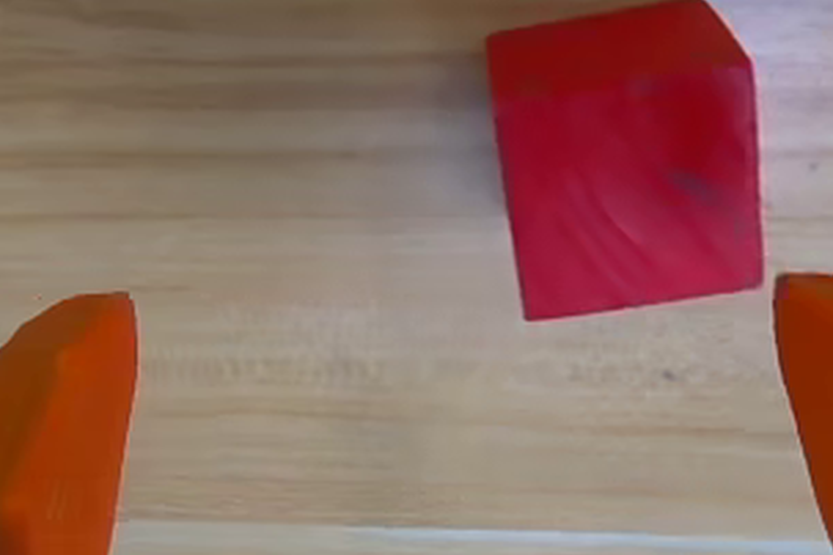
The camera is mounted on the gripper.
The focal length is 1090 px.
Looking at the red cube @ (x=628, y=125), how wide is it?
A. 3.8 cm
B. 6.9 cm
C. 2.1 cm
A
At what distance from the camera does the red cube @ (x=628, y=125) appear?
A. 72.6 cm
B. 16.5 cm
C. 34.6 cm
B
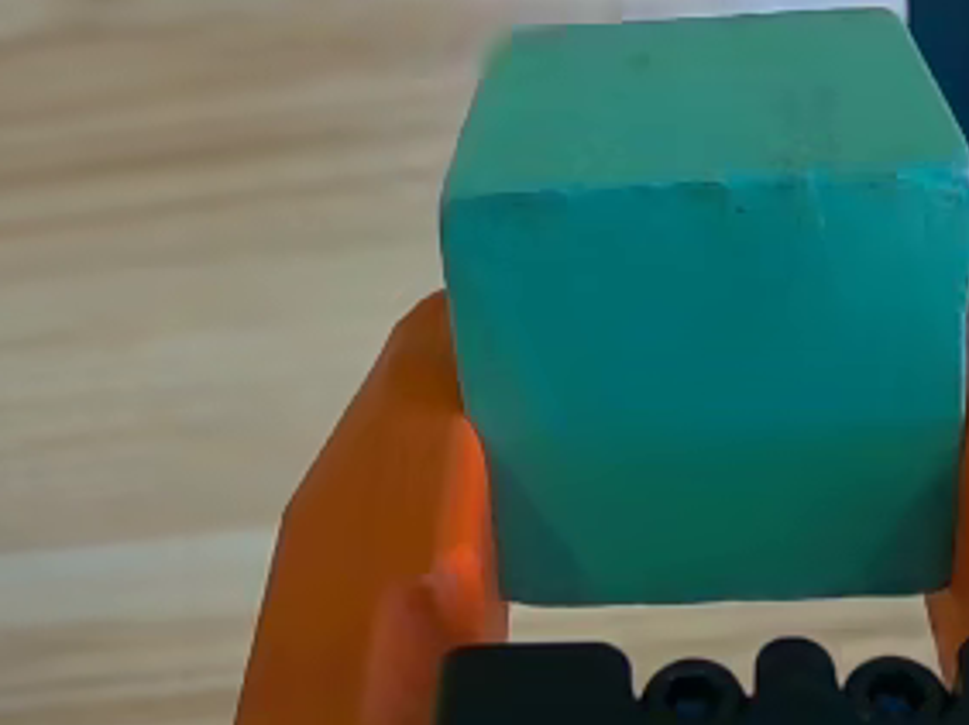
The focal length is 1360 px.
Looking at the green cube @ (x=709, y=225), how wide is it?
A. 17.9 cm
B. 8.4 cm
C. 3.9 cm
C
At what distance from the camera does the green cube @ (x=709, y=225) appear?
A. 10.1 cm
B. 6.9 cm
A
